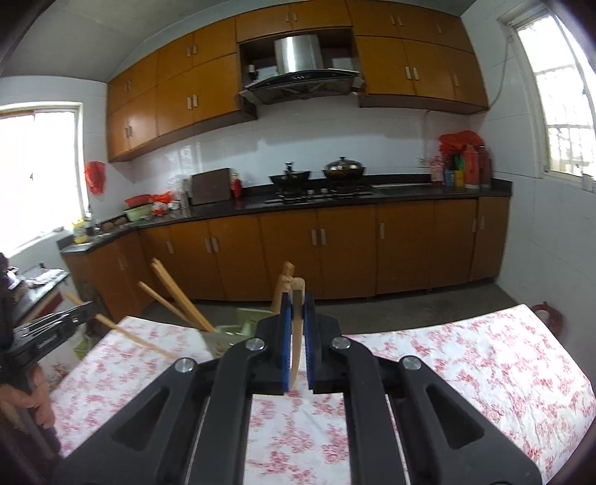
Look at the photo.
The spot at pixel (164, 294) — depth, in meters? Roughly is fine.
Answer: It's 1.79 m away.
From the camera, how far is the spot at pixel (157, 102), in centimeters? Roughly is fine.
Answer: The spot at pixel (157, 102) sits about 142 cm away.
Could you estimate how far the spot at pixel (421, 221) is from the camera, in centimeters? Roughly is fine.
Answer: About 131 cm from the camera.
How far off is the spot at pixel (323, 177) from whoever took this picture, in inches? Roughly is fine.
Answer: The camera is 72 in from the spot at pixel (323, 177).
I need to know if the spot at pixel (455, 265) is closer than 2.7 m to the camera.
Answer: Yes.
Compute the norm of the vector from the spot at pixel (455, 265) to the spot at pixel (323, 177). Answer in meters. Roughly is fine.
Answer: It comes to 1.26 m.
